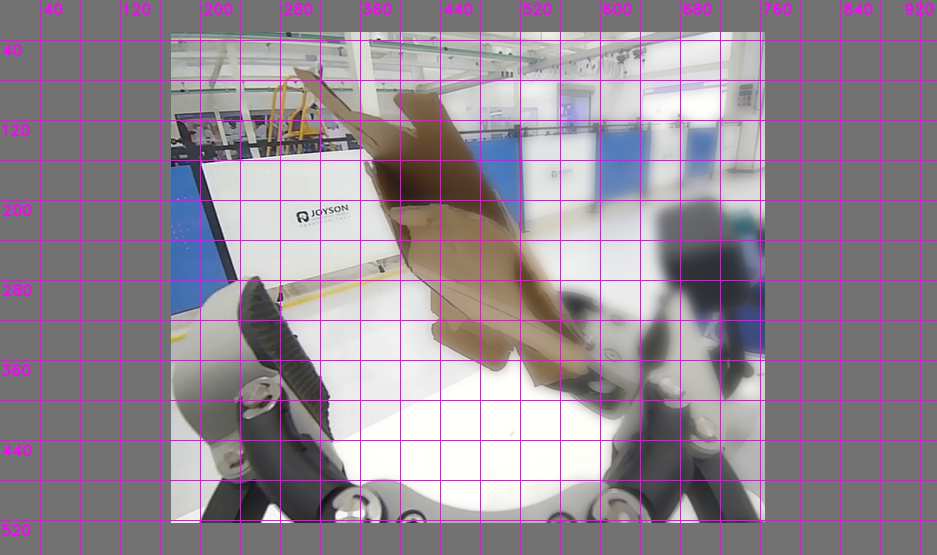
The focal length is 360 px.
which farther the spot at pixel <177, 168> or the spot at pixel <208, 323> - the spot at pixel <177, 168>
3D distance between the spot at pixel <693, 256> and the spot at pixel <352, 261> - 3.0 m
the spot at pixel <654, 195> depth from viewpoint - 4.8 m
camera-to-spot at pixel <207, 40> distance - 4.4 m
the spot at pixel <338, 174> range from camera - 2.7 m
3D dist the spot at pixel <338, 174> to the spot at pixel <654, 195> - 4.2 m
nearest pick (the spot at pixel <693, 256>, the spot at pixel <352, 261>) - the spot at pixel <693, 256>
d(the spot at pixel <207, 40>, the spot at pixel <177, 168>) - 3.7 m
